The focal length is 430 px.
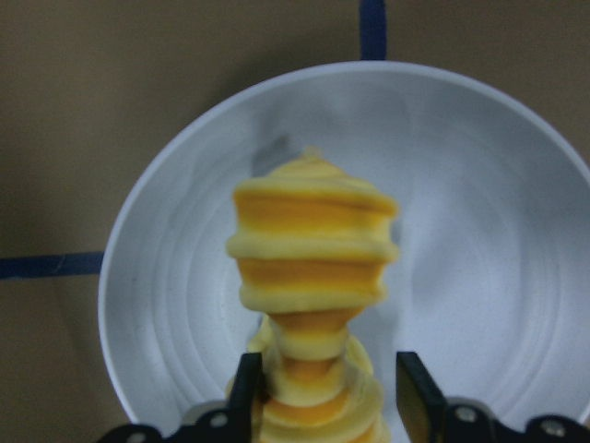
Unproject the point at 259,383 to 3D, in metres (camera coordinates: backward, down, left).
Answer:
(-0.140, 0.053, 0.012)

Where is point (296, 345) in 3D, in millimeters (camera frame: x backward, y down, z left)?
(-135, 39, 0)

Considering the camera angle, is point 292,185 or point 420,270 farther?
point 420,270

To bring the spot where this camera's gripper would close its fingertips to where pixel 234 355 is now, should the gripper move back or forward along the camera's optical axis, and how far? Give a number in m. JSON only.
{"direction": "forward", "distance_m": 0.036}

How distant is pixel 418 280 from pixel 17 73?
0.181m

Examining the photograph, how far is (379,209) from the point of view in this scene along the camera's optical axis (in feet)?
0.478

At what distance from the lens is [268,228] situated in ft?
0.424

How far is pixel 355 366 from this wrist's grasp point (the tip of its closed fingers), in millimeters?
11

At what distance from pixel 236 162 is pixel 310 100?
3.8 centimetres

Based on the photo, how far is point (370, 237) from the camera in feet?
0.454

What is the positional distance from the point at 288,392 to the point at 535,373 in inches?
4.52

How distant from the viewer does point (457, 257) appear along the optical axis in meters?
0.180

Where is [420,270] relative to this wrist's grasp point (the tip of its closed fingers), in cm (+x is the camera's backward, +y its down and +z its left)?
(-2.2, -3.7, -4.1)

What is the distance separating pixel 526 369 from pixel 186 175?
0.166 meters

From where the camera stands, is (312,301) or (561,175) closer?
(312,301)

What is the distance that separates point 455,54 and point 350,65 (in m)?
0.040

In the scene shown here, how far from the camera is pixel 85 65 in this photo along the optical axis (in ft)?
0.535

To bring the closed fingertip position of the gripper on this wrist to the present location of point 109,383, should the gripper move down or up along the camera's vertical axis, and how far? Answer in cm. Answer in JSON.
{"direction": "down", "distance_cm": 1.9}

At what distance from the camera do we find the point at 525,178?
17.0cm

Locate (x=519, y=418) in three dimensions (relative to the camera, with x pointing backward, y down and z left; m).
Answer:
(-0.185, 0.085, -0.097)

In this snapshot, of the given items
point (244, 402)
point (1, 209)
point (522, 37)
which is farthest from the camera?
point (1, 209)

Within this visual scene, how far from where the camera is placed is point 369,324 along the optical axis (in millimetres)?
191

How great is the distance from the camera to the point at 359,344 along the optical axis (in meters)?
0.190

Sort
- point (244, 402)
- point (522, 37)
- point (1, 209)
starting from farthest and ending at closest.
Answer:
1. point (1, 209)
2. point (522, 37)
3. point (244, 402)

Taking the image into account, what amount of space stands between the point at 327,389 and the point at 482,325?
0.087 meters

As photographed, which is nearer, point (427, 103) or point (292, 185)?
point (292, 185)

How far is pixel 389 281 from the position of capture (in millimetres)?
185
